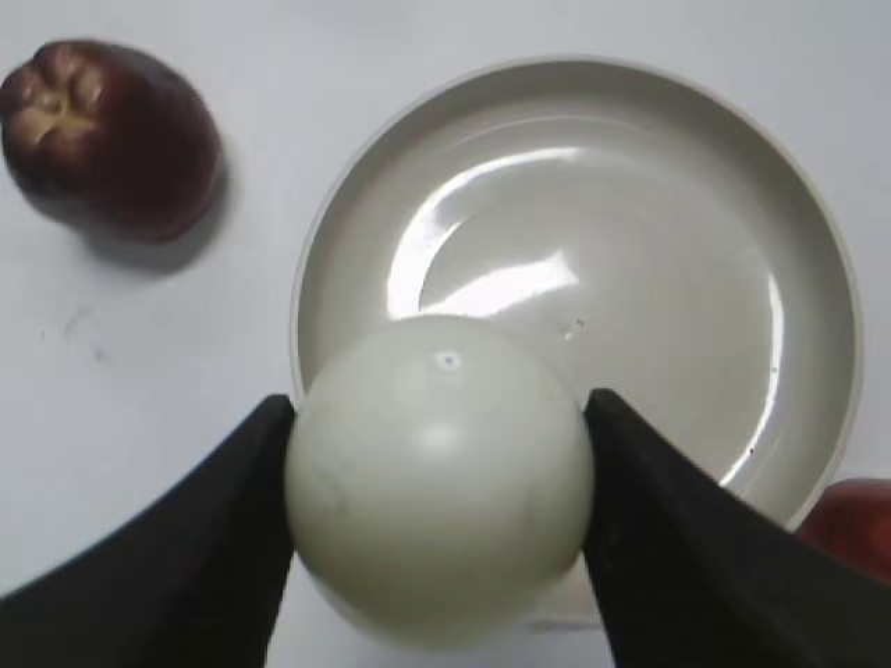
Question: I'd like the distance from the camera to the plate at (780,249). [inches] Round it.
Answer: 10 inches, roughly.

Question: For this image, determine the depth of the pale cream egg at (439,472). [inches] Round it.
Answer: Maybe 4 inches.

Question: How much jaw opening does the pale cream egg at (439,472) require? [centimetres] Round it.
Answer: Somewhere near 5 centimetres.

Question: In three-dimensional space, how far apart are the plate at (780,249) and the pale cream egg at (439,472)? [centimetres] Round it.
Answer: My estimate is 21 centimetres.

